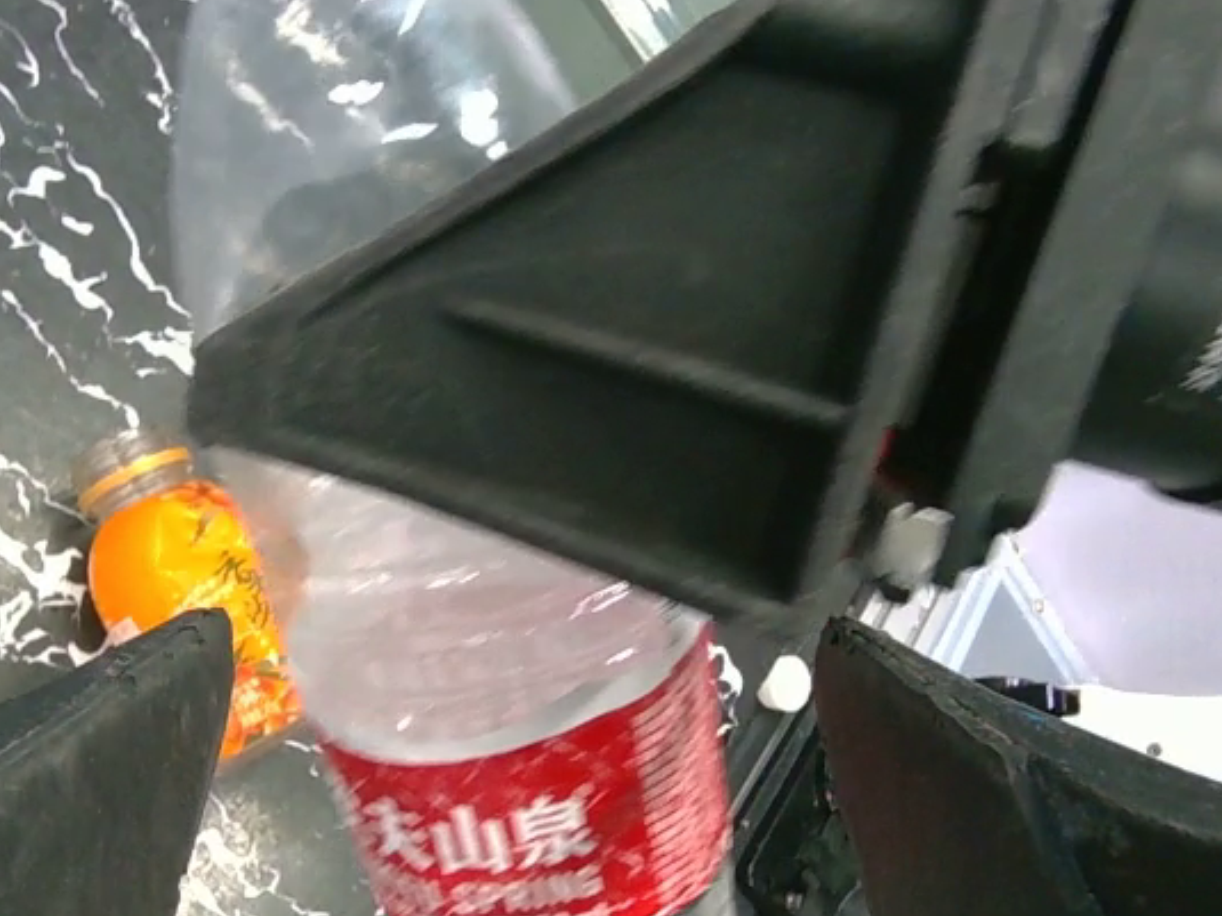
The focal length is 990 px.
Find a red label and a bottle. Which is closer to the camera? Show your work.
Red label: at (535, 848), depth ≈ 15.5 cm
Bottle: at (172, 551), depth ≈ 32.0 cm
Comparison: 15.5 < 32.0
Closer: red label
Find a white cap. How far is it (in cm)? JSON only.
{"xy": [784, 688], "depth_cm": 56.1}
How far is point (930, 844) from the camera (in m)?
0.107
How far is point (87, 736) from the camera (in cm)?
10.5
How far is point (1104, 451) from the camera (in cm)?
13.0
